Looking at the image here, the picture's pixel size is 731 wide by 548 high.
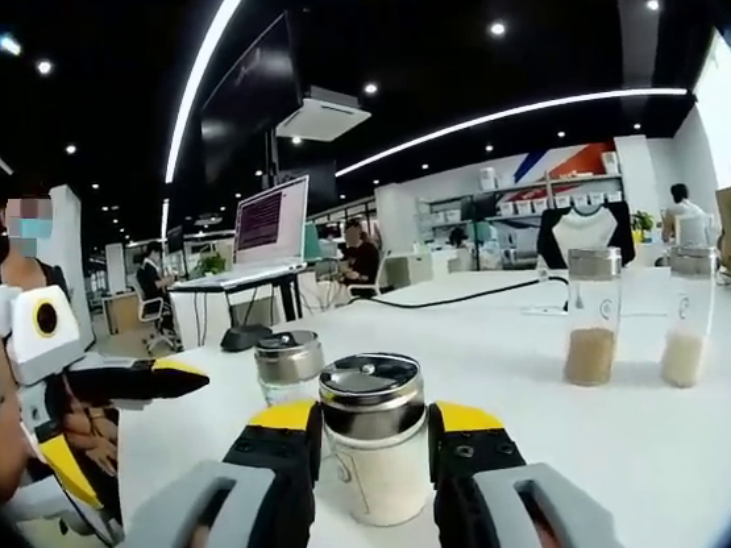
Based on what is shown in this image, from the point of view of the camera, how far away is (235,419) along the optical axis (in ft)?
0.706

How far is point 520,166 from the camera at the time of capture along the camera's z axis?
4.421 m

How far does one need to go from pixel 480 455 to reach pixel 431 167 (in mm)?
5954

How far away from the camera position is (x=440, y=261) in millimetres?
3538

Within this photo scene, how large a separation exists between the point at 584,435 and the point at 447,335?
280 mm

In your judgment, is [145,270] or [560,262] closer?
[560,262]

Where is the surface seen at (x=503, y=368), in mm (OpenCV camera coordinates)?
(147, 100, 258)

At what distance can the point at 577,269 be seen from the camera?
7.23 inches

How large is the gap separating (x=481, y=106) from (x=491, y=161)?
1.757 metres

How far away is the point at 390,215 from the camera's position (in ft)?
18.426

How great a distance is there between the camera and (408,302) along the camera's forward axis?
0.665 meters

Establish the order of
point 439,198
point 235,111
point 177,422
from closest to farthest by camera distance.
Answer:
point 177,422, point 235,111, point 439,198

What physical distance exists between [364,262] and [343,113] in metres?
1.757

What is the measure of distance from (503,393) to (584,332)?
0.298 ft

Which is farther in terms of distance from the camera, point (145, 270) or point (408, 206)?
point (408, 206)

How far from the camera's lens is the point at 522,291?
0.604m

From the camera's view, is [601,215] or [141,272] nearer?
[601,215]

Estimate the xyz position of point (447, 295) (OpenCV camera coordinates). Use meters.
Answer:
(0.212, 0.056, 0.701)

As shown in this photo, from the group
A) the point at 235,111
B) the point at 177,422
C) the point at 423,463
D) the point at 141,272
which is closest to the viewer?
the point at 423,463

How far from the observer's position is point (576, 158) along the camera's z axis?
3.557 meters

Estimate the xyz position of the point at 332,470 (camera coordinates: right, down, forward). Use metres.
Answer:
(-0.023, 0.130, 0.150)

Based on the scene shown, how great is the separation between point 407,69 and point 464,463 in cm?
349.2

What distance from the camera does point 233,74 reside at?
66.2 centimetres
